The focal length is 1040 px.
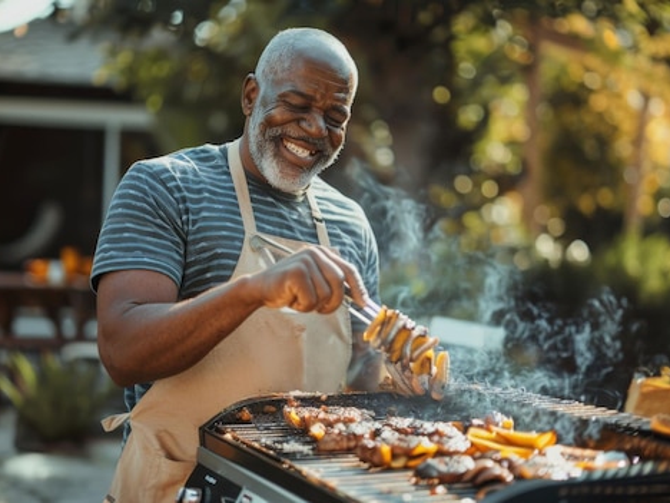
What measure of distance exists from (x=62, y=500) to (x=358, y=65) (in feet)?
10.3

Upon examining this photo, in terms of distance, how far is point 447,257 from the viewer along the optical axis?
5.67m

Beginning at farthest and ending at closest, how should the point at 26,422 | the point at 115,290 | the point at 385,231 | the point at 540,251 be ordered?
the point at 540,251 > the point at 26,422 > the point at 385,231 > the point at 115,290

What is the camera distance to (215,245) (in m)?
2.52

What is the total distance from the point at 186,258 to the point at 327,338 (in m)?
0.44

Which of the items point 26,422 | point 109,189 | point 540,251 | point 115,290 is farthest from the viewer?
point 109,189

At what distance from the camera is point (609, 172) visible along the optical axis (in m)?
16.3

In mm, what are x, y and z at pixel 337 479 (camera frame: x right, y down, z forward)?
(4, 414, 1886)

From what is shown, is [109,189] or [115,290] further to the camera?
[109,189]

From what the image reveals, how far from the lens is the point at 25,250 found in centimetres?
1291

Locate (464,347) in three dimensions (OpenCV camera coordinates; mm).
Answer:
(414, 306, 3321)

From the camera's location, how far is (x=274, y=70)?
257cm

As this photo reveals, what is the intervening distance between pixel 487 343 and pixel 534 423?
1.12 meters

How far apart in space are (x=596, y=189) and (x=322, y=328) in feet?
47.4

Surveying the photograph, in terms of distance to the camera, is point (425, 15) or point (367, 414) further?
point (425, 15)

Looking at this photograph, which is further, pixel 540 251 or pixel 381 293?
pixel 540 251

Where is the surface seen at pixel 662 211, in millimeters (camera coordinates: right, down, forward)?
(6007, -736, 19156)

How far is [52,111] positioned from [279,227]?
1036 centimetres

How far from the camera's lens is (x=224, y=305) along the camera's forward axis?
7.09ft

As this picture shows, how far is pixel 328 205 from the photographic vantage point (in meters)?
2.89

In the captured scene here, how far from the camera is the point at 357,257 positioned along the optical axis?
9.45ft

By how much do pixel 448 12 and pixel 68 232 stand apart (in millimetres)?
9127

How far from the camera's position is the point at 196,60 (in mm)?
8039
